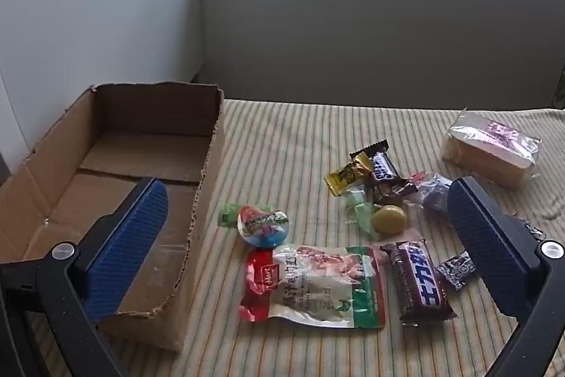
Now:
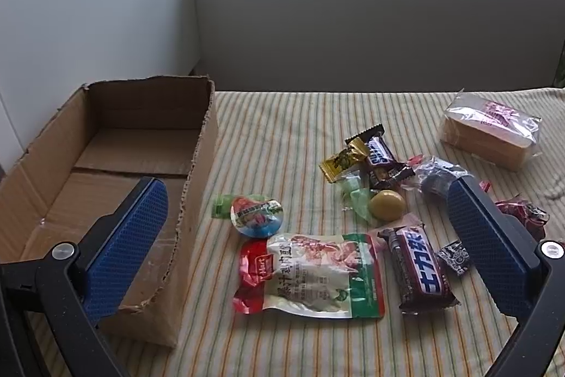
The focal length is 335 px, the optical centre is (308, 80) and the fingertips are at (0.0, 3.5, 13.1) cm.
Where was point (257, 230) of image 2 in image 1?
[264, 240]
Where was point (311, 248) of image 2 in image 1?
[316, 259]
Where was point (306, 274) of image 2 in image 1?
[311, 285]
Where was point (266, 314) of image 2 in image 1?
[271, 322]
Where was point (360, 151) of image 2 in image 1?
[365, 165]
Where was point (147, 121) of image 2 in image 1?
[153, 126]
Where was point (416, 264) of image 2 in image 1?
[416, 277]
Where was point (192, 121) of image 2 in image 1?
[199, 128]
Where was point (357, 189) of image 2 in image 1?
[361, 203]
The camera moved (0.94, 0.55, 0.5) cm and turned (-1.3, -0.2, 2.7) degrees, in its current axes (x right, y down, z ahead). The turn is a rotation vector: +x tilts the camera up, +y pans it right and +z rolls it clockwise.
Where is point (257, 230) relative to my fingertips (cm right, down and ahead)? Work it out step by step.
In image 1: (264, 240)
Lens distortion: noticeable, but triangulation still works here
Corrected for the turn = (264, 240) rotated by (1.3, 0.2, -2.7) degrees = (273, 233)
Disparity in x = 273 − 257 = 16 px
Pixels from centre = 273 − 308 = -35 px
Depth = (focal length × move right − pixels from centre × move ahead) ÷ disparity = (335 × 0.94 − (-35) × 0.5) ÷ 16 = (314.9 − (-17.5)) ÷ 16 = 332.4 ÷ 16 = 20.8 cm
Right of the camera ≈ -3.4 cm
Down from the camera ≈ 10.1 cm
From the fingertips = (right, down, depth) − fingertips = (-3.4, 10.1, 20.8) − (0.0, 3.5, 13.1) = (-3.4, 6.6, 7.7) cm
Would the fingertips close on that exact spot? no
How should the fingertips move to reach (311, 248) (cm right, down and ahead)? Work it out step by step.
In image 1: (316, 259)
Lens distortion: too large to triangulate
Depth ≈ 19.8 cm
Right of the camera ≈ 0.2 cm
Down from the camera ≈ 10.8 cm
From the fingertips = (right, down, depth) − fingertips = (0.2, 10.8, 19.8) − (0.0, 3.5, 13.1) = (0.2, 7.3, 6.7) cm
Would the fingertips close on that exact spot? no
